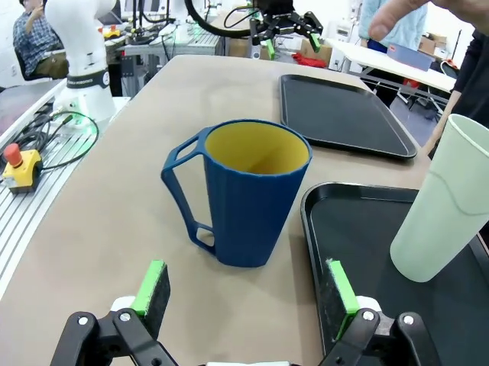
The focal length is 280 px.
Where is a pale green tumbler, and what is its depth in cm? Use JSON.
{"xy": [448, 211], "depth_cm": 18.4}
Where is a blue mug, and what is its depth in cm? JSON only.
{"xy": [257, 160], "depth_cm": 23.9}
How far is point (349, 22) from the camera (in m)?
3.797
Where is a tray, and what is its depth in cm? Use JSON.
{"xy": [338, 116], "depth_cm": 52.7}
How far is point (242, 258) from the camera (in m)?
0.236
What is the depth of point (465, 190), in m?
0.164
